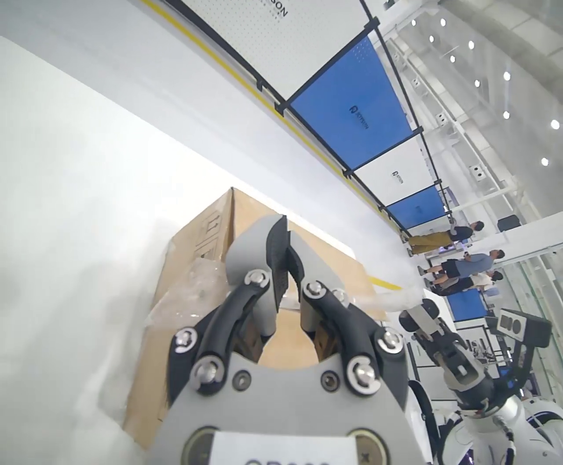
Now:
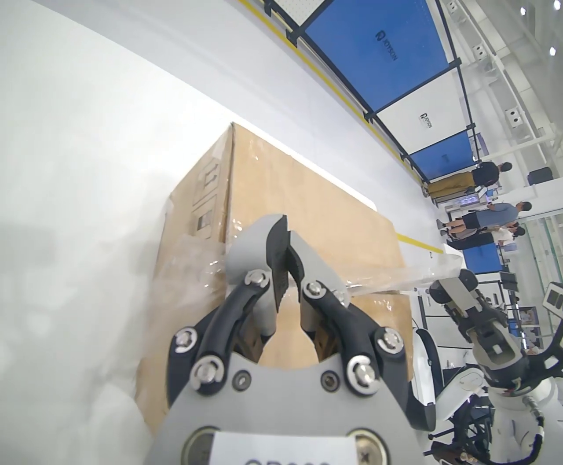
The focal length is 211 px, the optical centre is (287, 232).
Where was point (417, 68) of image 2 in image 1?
[386, 135]
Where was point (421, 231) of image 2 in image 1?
[402, 278]
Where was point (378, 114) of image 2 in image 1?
[355, 172]
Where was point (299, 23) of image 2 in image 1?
[285, 98]
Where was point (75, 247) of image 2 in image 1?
[85, 280]
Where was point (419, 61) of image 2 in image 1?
[387, 129]
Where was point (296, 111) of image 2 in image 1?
[282, 168]
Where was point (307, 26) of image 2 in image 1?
[293, 100]
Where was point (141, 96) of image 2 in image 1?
[154, 159]
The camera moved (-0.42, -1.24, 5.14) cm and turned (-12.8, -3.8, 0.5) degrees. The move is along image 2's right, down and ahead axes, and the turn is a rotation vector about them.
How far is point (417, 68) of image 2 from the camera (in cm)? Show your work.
In image 1: (386, 135)
Lens distortion: too large to triangulate
Depth ≈ 215.0 cm
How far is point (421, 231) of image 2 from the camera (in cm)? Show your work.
In image 1: (402, 278)
Lens distortion: small
Corrected for the turn = (402, 278) rotated by (12.8, 3.8, -0.5) degrees = (418, 230)
Shift in x = 418 − 421 = -3 px, too small to triangulate
Depth ≈ 349.4 cm
